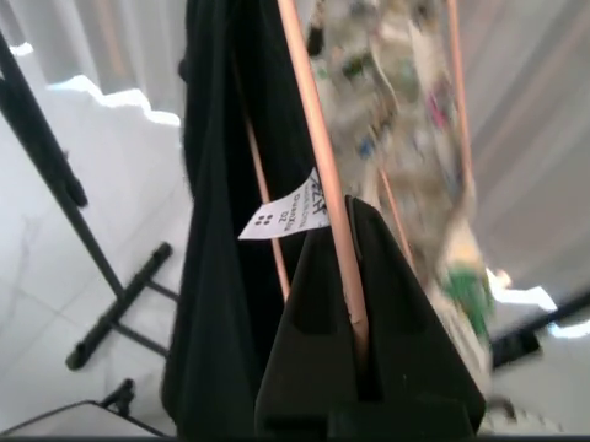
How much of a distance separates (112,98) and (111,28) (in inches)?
12.95

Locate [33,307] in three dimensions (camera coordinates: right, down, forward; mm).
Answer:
(-683, 228, 1054)

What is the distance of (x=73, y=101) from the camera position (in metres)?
1.43

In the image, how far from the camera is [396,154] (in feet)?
0.92

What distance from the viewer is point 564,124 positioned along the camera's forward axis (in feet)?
2.46

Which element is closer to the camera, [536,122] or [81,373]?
[536,122]

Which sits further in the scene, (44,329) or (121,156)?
(121,156)

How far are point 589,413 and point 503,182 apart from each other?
78.2cm

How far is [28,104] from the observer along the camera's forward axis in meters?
0.55

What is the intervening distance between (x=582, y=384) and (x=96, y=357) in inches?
54.50

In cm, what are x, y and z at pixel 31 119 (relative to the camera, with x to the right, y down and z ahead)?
(-36.8, -14.2, 56.3)

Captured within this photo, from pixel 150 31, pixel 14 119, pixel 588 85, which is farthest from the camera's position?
pixel 150 31

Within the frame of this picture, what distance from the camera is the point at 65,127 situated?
1.37 metres

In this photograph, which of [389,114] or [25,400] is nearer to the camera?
[389,114]

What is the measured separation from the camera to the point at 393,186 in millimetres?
282

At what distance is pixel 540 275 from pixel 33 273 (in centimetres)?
140.7

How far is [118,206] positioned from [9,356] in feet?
1.59

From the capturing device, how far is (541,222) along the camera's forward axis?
940mm

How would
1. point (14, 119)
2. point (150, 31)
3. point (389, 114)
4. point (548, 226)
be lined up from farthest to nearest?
point (150, 31)
point (548, 226)
point (14, 119)
point (389, 114)

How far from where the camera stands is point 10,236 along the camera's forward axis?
3.758ft

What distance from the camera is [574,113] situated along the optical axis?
0.73 m

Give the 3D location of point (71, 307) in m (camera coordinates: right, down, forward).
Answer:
(-0.593, 0.232, 1.071)

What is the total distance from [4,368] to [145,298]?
35.1cm
